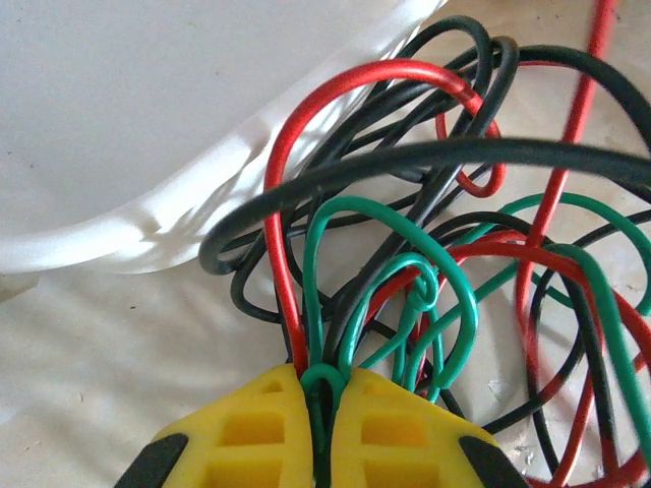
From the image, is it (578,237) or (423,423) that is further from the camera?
(578,237)

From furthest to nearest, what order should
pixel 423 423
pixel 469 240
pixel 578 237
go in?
pixel 578 237 > pixel 469 240 > pixel 423 423

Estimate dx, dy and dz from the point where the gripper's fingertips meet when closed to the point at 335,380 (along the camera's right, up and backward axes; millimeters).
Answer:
(2, 7, 13)

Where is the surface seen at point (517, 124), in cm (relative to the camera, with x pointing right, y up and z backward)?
(7.5, 4.7, -15.0)

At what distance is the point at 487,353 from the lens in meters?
0.128

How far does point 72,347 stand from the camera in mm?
125

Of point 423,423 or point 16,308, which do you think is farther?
point 16,308

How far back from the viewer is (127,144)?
141 millimetres

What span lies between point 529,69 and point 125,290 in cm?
17.1

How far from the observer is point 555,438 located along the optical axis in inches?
4.80

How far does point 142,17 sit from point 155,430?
0.151 m

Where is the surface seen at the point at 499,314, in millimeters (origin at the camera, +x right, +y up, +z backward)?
(60, -22, -131)

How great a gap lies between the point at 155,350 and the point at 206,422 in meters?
0.066

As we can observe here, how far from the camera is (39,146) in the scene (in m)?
0.140

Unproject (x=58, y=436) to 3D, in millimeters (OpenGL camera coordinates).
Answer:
(-78, -57, -118)

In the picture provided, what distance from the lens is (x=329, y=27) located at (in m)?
0.156

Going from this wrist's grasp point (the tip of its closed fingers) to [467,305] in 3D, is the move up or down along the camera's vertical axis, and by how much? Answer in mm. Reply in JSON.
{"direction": "up", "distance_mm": 23}

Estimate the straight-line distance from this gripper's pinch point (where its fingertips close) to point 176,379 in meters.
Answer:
0.054

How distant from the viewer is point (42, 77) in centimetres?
14.7

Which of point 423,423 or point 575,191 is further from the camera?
point 575,191

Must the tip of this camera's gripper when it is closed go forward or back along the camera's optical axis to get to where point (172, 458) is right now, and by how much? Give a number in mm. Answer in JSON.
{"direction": "back", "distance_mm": 36}

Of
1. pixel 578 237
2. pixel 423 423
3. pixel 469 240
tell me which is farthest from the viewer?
pixel 578 237

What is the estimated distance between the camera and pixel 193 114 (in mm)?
145

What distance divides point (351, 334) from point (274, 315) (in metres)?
0.048

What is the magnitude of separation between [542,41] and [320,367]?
0.161 m

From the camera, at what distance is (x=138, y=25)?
6.05 inches

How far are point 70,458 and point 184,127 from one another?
11.2cm
